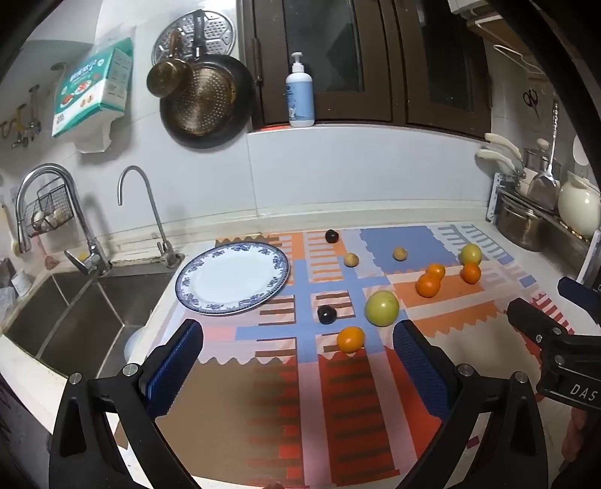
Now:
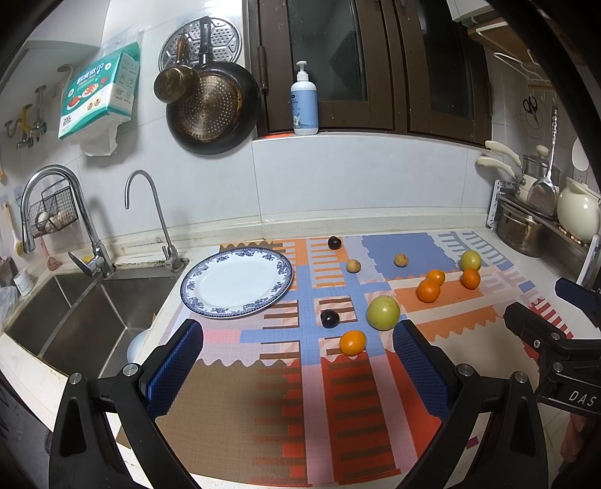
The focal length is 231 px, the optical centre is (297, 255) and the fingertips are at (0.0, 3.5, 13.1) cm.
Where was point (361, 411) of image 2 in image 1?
[359, 411]
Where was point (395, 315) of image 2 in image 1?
[394, 310]
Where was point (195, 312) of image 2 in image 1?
[189, 308]
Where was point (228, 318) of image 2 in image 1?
[223, 314]
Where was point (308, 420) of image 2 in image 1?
[305, 420]
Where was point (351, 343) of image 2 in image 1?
[348, 339]
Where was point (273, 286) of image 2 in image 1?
[269, 281]
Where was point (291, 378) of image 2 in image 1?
[287, 376]
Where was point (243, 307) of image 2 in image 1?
[238, 303]
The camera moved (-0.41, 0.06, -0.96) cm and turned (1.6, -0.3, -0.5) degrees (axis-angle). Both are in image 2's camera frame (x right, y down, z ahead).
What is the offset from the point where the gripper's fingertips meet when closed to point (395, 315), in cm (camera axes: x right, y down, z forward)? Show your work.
In image 1: (394, 310)
Lens distortion: small
Without the rotation = (394, 310) rotated by (-1.6, 0.3, 0.5) degrees = (396, 318)
Parallax in y = 318 − 315 = 3 px, too small to triangulate
Depth ≈ 28.4 cm
Right of the camera ≈ 13.1 cm
Down from the camera ≈ 8.0 cm
From the fingertips = (right, down, depth) − fingertips = (13.1, 8.0, 28.4) − (0.0, 3.5, 13.1) = (13.1, 4.5, 15.3) cm
Is that point where the fingertips would close? no
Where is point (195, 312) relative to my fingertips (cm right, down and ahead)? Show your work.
In image 1: (189, 308)
Lens distortion: too large to triangulate
Depth ≈ 33.7 cm
Right of the camera ≈ -16.4 cm
Down from the camera ≈ 9.0 cm
From the fingertips = (right, down, depth) − fingertips = (-16.4, 9.0, 33.7) − (0.0, 3.5, 13.1) = (-16.4, 5.5, 20.6) cm
Is that point where the fingertips would close? no
